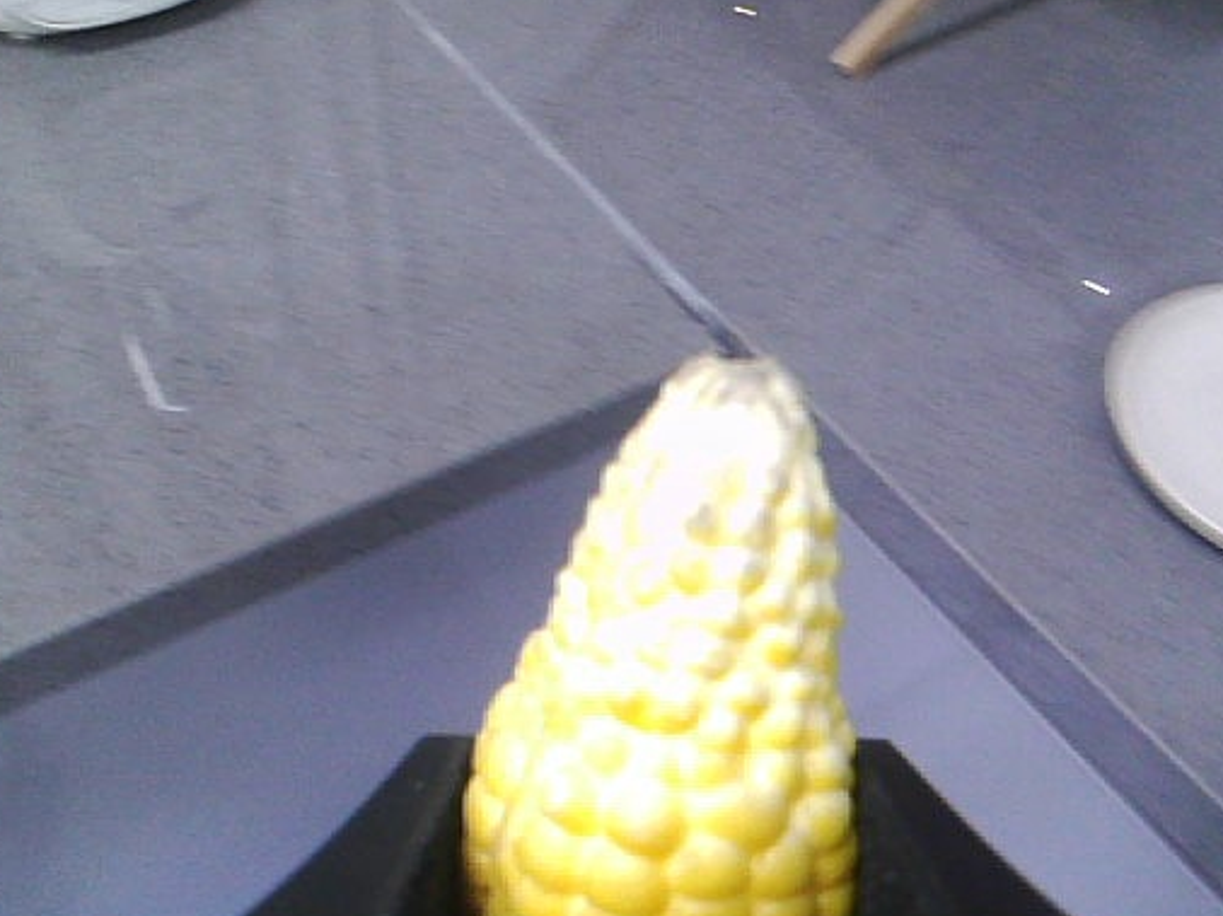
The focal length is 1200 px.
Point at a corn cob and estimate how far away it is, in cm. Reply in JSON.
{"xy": [663, 808], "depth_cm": 9.5}
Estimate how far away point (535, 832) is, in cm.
9.9
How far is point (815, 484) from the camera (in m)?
0.11
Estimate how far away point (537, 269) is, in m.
0.70
